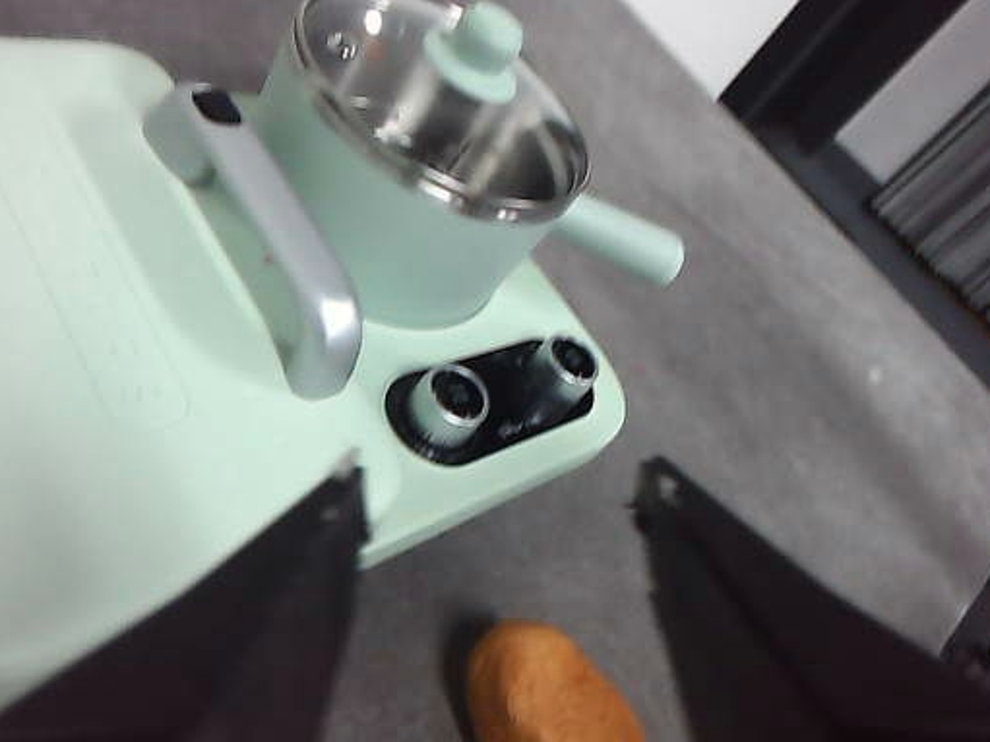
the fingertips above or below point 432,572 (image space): above
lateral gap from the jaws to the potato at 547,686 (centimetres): right by 1.6
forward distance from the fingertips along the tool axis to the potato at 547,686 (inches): 6.8
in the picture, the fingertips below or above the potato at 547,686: above
